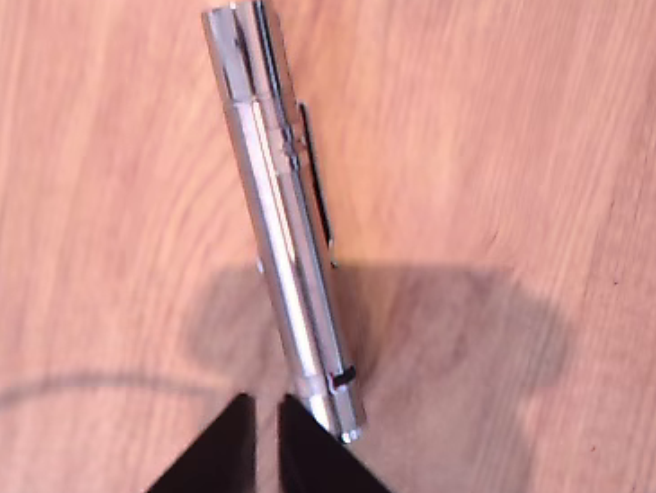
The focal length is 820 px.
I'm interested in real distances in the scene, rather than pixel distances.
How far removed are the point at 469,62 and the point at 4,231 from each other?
0.125 meters

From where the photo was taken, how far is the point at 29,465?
219 millimetres

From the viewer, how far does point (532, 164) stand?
21.2 cm

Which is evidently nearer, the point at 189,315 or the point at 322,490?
the point at 322,490

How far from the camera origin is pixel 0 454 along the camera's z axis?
21.8cm

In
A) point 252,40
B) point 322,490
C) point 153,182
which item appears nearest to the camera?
point 322,490

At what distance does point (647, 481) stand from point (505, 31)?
5.07 inches

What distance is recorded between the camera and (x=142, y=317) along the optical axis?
0.212m

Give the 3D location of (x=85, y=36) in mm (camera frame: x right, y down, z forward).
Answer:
(-59, -51, 195)

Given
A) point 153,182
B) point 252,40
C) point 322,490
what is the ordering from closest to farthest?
point 322,490 → point 252,40 → point 153,182

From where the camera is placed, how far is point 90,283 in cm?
20.9

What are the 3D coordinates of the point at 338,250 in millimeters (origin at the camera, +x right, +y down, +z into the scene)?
(3, 1, 213)

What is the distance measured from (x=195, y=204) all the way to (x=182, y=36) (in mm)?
42

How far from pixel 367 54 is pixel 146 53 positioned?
2.13 inches

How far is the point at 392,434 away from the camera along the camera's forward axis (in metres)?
0.226

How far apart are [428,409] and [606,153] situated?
80mm

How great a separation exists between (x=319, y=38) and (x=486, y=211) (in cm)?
6.1

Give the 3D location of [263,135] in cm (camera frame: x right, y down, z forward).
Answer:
(-1.5, -2.5, 18.6)

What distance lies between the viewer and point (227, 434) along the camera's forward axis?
11.2cm

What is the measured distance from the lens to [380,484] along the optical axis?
9.8 centimetres

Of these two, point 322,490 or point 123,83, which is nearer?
point 322,490

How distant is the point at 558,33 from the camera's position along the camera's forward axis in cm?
20.5
